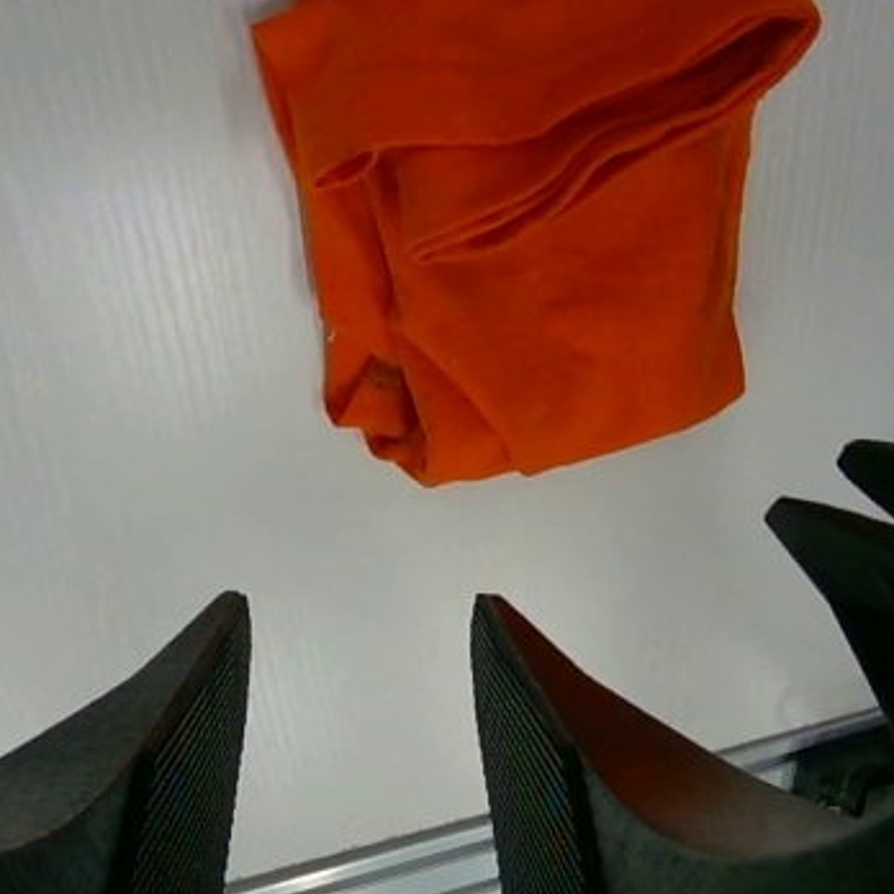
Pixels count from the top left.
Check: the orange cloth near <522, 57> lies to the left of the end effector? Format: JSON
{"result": false}
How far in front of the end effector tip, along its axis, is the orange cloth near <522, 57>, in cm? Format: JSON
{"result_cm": 16.3}
